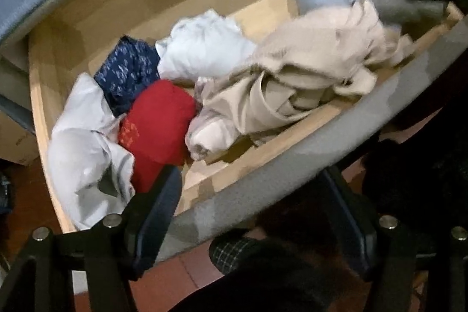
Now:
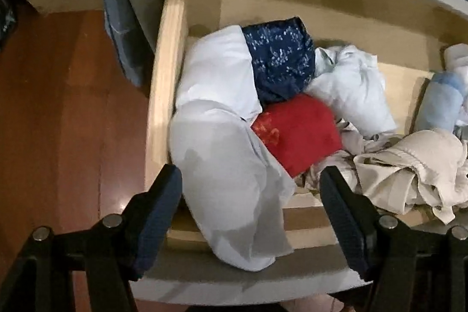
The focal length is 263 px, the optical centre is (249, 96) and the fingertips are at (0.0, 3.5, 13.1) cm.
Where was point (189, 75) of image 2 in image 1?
[53, 125]
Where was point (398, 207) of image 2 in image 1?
[268, 116]
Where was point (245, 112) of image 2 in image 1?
[94, 125]
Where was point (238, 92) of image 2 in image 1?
[85, 115]
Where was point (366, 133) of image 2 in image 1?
[224, 75]
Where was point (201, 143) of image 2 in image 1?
[55, 163]
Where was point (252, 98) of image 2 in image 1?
[99, 113]
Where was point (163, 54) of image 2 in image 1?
[36, 122]
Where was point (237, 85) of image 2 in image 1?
[84, 111]
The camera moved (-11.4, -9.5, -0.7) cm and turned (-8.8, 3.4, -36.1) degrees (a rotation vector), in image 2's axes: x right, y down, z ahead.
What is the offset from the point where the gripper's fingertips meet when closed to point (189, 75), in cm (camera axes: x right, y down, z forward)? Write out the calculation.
Match in image 1: (53, 125)
Lens distortion: too large to triangulate
Depth by eye ≈ 17.3 cm
Right of the camera = (x − centre x) × depth / focal length = (189 − 249) × 17.3 / 263 = -3.9 cm
Down from the camera = (y − centre y) × depth / focal length = (75 − 96) × 17.3 / 263 = -1.4 cm
From the fingertips = (right, down, depth) − fingertips = (-3.9, -1.4, 17.3) − (0.0, 3.5, 13.1) = (-3.9, -4.9, 4.2) cm
Would the fingertips close on that exact spot? no
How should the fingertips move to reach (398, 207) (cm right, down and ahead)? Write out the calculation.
Match in image 1: (268, 116)
Lens distortion: too large to triangulate
Depth by eye ≈ 16.6 cm
Right of the camera ≈ 11.5 cm
Down from the camera ≈ 8.6 cm
From the fingertips = (right, down, depth) − fingertips = (11.5, 8.6, 16.6) − (0.0, 3.5, 13.1) = (11.5, 5.1, 3.5) cm
Would the fingertips close on that exact spot? no
